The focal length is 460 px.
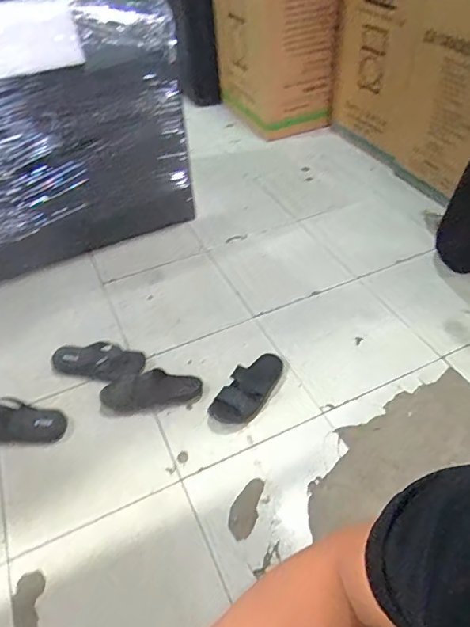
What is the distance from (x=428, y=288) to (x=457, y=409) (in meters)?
0.454

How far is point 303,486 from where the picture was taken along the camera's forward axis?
106.8cm

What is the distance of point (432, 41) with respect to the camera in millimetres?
1551

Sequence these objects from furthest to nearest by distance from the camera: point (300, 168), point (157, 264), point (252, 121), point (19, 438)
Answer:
point (252, 121), point (300, 168), point (157, 264), point (19, 438)

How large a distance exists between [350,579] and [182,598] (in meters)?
0.658

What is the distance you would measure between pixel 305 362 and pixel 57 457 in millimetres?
717

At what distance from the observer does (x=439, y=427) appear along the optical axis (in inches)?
45.30

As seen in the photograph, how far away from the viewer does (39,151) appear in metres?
1.477

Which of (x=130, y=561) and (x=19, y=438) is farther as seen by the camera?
(x=19, y=438)

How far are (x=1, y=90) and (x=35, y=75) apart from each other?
0.107 metres

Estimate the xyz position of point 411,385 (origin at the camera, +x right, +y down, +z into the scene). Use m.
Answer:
(0.481, 0.197, 1.239)

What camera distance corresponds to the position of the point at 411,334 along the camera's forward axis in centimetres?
139.7

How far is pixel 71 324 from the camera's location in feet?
4.909

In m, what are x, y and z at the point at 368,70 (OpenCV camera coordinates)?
(0.576, -1.047, 1.965)

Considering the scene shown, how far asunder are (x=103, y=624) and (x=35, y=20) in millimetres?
1491

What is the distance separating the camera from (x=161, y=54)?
1399mm

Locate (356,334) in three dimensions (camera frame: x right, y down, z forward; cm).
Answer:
(37.3, 6.4, 139.9)

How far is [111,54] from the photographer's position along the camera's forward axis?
4.444ft

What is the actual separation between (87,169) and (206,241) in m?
0.502

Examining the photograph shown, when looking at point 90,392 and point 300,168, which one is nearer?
point 90,392

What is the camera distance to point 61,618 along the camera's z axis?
0.902m

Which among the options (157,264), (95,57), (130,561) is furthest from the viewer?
(157,264)

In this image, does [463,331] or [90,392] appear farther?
[463,331]
